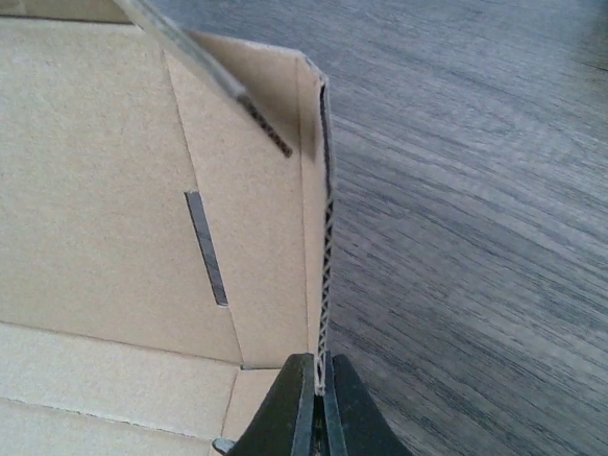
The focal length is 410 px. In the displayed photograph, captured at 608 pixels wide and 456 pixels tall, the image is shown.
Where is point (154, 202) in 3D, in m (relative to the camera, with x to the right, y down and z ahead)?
(-0.039, -0.006, 0.107)

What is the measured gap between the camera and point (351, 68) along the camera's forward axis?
25.5 cm

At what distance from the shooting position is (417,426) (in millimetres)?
145

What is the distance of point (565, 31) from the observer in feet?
0.809

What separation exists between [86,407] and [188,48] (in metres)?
0.140

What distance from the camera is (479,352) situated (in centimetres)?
15.6

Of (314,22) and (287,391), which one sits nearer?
(287,391)

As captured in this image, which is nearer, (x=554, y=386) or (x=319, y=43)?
(x=554, y=386)

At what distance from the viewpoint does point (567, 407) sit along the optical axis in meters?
0.142

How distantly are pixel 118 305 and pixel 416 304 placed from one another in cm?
11.5

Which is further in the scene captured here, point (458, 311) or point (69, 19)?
point (458, 311)

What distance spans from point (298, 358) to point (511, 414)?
0.101m

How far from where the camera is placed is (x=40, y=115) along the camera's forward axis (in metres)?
0.094

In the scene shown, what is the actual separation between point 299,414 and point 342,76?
0.223 m

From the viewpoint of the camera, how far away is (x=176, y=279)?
0.416 feet

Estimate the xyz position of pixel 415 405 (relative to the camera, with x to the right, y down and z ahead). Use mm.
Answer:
(42, 66, 149)

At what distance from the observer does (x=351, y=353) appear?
0.162 meters

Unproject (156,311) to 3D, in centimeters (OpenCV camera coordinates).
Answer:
(-5.1, 2.9, 14.1)

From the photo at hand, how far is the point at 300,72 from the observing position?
0.073 m

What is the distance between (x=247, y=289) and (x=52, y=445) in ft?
0.319

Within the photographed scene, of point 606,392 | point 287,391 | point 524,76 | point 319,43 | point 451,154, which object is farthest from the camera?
point 319,43

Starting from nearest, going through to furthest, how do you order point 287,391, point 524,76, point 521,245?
point 287,391 < point 521,245 < point 524,76

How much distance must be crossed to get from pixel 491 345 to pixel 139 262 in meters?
0.132
